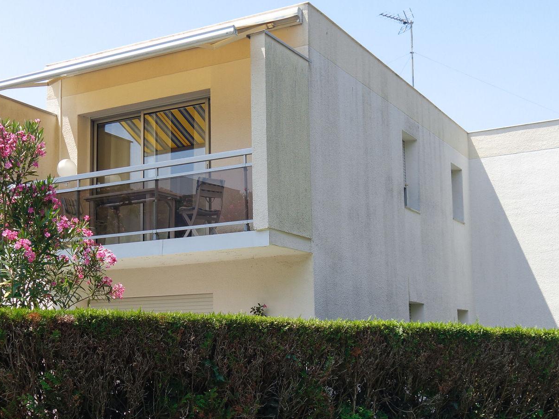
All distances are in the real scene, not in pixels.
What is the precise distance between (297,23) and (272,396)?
7.06 meters

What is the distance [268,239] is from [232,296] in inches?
78.5

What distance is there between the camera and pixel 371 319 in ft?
32.5

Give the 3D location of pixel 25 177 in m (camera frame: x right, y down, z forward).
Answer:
(-3.66, -0.46, 11.70)

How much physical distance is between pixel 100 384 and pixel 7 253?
356 centimetres

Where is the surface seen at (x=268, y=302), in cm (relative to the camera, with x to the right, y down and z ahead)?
(-18, 151, 1339)

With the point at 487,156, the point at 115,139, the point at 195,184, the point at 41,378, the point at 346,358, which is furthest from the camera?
the point at 487,156

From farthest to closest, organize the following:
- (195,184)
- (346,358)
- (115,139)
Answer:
(115,139) > (195,184) > (346,358)

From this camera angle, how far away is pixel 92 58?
1370 cm

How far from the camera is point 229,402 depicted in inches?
340

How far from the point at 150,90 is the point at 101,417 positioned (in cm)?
858

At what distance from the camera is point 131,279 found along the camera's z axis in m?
14.5

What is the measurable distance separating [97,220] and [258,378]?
19.2 feet

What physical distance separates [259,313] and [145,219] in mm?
2385

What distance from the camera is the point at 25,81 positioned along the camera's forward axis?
14.1 meters

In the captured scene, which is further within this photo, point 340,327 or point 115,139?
point 115,139

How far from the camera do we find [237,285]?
13701 mm

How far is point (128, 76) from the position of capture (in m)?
15.5

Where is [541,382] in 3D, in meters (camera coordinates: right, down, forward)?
(3.43, 2.27, 10.92)

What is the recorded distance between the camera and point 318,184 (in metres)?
13.5

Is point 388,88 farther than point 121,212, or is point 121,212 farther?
point 388,88

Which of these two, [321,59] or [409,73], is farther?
[409,73]

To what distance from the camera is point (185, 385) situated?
8.43 m
